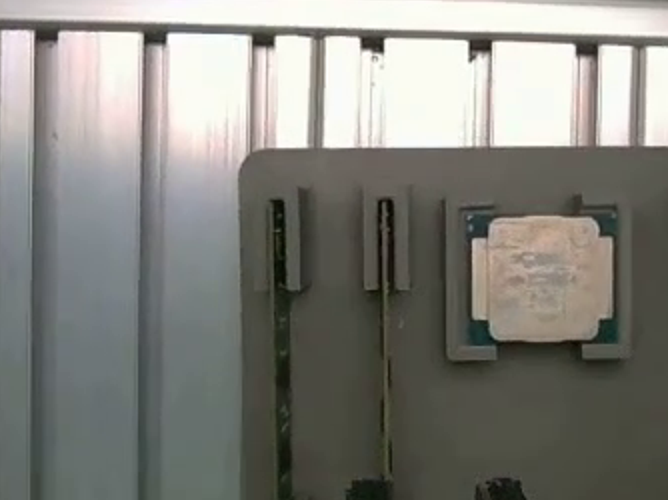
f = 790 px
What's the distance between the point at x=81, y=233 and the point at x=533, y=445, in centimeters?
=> That's roughly 18.2 centimeters.
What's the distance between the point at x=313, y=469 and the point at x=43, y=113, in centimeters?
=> That's roughly 16.4 centimeters.
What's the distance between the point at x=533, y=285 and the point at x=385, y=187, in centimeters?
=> That's roughly 6.1 centimeters.
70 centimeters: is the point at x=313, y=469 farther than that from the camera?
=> No
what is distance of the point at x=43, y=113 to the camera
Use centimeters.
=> Around 30.0 centimeters.
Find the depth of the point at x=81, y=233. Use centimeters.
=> Its depth is about 29.6 centimeters.
